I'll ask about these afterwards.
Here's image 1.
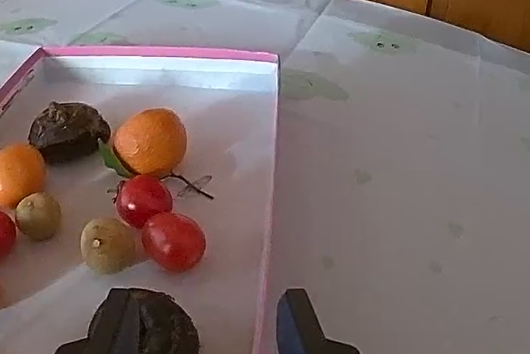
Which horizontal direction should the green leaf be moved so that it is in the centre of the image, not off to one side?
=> right
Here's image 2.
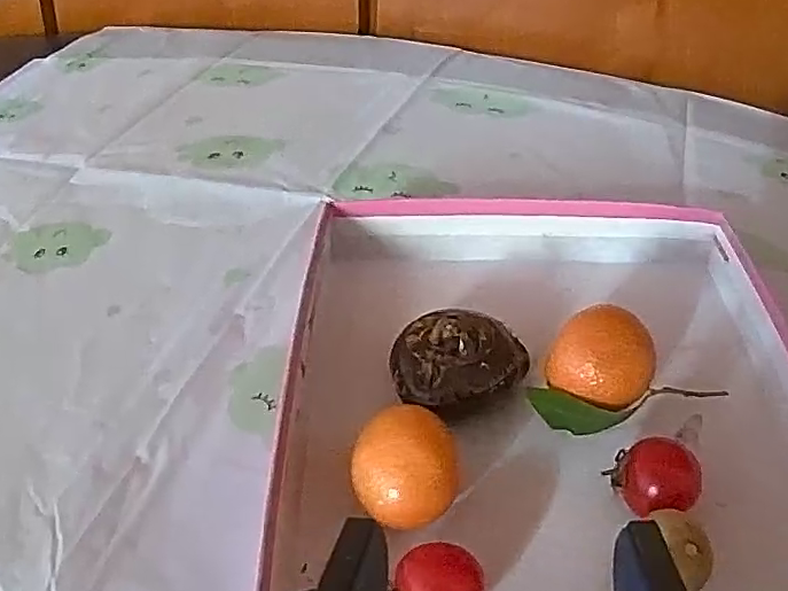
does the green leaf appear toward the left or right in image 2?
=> right
